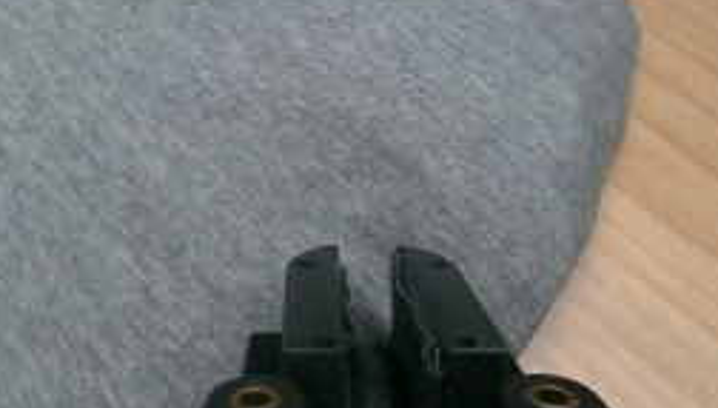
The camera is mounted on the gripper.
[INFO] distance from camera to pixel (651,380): 114 millimeters
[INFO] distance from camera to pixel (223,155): 111 millimeters
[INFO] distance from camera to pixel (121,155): 108 millimeters
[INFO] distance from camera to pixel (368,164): 112 millimeters
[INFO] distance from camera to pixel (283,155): 112 millimeters
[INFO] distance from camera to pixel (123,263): 96 millimeters
